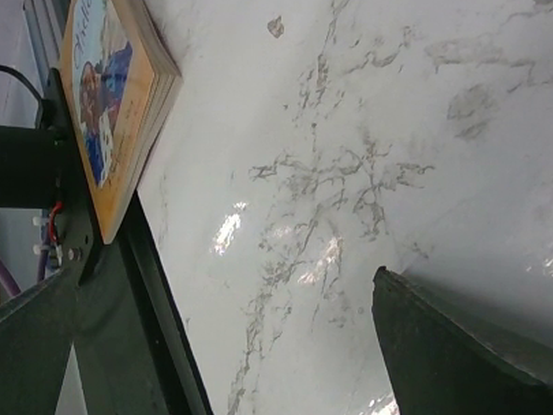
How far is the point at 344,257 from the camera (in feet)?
0.56

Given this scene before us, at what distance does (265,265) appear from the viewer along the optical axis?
0.20 metres

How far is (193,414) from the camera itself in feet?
0.84

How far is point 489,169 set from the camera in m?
0.13

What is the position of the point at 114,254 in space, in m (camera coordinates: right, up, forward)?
(-0.103, -0.030, 0.330)

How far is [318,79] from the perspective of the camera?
0.595ft

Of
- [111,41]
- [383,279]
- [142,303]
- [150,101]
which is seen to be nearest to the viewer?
[383,279]

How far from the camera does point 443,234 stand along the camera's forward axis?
0.14 m

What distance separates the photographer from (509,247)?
12.7 centimetres

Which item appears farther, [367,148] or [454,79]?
[367,148]

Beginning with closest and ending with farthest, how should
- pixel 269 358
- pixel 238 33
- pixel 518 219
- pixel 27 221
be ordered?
pixel 518 219
pixel 269 358
pixel 238 33
pixel 27 221

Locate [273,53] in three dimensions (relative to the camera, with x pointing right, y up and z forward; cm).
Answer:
(-0.1, 5.8, 20.3)

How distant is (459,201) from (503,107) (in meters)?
0.03

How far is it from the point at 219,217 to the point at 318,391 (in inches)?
3.44

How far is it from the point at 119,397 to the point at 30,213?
0.29 meters

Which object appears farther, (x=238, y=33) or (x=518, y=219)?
(x=238, y=33)

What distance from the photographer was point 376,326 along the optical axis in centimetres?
15.5

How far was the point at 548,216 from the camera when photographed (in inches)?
4.72

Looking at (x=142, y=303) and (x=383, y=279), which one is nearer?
(x=383, y=279)

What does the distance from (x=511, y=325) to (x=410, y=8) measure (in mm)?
88

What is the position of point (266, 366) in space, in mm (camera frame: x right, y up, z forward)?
(-4, -60, 200)

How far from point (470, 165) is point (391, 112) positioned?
0.03 m

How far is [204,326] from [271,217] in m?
0.07
